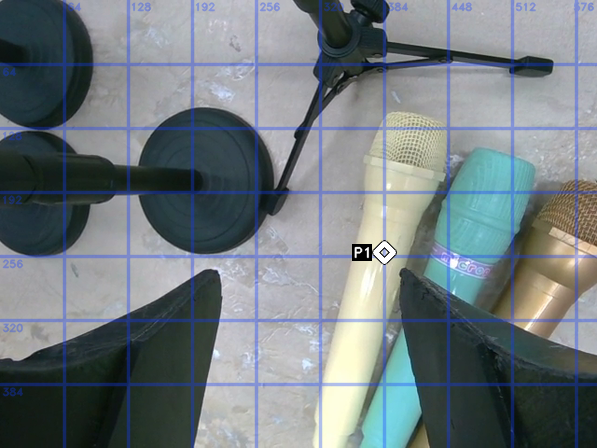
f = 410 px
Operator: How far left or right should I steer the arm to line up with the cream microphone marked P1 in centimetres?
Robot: Roughly 4.6 centimetres right.
